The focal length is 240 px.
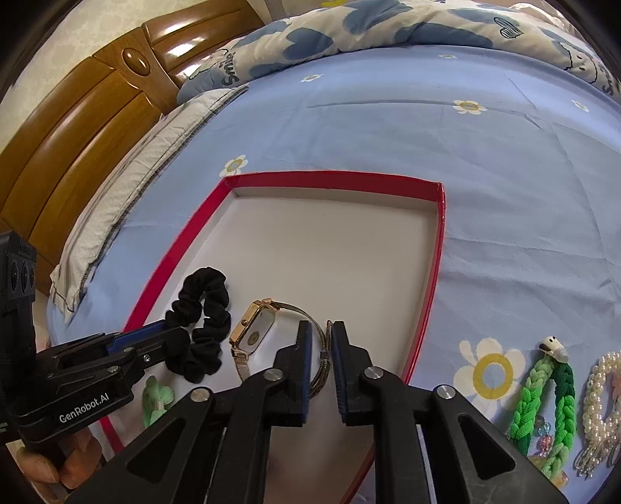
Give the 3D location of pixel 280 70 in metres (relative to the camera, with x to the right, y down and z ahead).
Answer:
(-0.110, -0.602, 0.546)

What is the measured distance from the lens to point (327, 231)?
6.94 inches

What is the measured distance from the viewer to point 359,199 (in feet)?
0.588

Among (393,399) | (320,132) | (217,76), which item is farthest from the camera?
(217,76)

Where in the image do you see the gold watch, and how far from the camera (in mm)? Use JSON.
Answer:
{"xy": [256, 329], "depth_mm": 138}

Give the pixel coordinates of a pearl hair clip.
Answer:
(599, 403)

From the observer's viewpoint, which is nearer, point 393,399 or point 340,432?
point 393,399

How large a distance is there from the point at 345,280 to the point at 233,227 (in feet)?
0.415

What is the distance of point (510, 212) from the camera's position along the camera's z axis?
0.131 meters

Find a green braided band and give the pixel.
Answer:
(543,407)

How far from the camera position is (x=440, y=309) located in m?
0.122

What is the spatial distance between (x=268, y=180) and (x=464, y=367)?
213 millimetres

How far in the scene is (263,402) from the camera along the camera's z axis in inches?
2.59

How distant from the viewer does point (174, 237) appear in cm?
25.0

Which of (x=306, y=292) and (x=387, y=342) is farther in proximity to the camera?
(x=306, y=292)

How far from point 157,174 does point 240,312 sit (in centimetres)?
45.0

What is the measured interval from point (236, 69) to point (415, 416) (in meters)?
0.869

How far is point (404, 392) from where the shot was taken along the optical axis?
0.068 metres

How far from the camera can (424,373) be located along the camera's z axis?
107mm

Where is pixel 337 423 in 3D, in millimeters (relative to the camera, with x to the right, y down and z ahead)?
(12, 83, 106)
